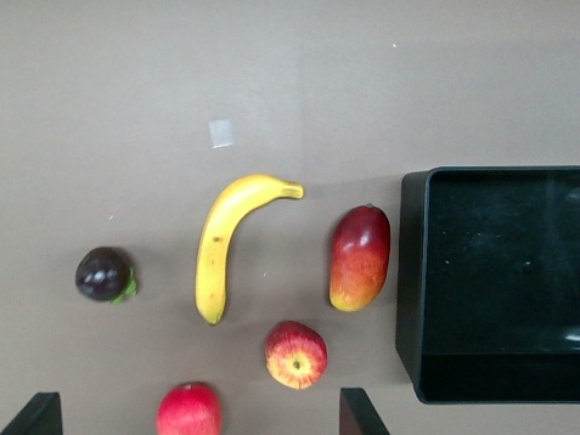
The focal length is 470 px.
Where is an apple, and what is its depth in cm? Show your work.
Position in the image: (298, 355)
Edges: (266, 341), (324, 370)
Size in pixels = sqrt((324 - 266)**2 + (370 - 341)**2) = 65 px
Physical size ~ 7.0 cm
Distance = focal length * physical size / size in pixels = 470 * 7.0 / 65 = 50.6 cm
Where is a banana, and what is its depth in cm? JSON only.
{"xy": [215, 242], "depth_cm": 52.1}
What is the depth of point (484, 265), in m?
0.56
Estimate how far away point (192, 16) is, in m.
0.52
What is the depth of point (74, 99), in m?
0.54
